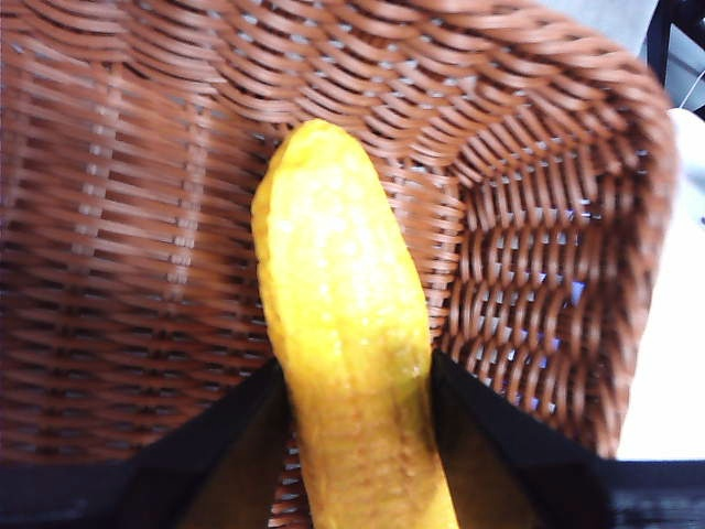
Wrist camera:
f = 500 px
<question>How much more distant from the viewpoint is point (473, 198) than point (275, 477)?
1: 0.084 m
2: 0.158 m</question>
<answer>1</answer>
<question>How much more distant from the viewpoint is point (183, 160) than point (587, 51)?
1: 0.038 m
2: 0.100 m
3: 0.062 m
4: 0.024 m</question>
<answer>4</answer>
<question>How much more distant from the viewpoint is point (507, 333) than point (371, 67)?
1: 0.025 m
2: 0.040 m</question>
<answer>2</answer>
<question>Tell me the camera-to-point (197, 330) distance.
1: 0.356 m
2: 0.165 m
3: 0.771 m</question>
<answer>2</answer>
